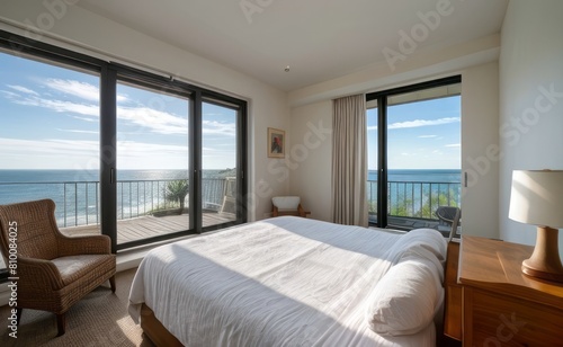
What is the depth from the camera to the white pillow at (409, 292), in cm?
86.2
